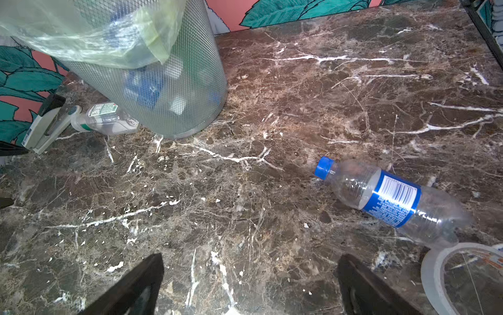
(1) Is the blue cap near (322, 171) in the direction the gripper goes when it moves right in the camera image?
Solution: Yes
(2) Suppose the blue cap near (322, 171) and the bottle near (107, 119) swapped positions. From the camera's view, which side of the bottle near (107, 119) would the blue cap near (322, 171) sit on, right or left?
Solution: Left
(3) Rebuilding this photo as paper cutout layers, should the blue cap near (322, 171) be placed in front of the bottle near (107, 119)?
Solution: Yes
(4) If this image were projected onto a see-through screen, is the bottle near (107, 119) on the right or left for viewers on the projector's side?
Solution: Left
